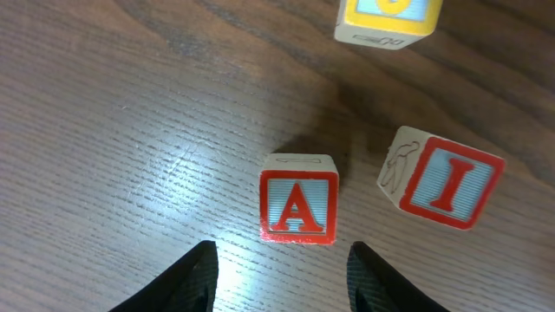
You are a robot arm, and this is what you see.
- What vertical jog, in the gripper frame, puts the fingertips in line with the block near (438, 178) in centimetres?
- 2.1 cm up.
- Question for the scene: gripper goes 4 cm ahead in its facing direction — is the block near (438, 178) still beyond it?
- No.
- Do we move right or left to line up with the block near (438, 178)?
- Right.
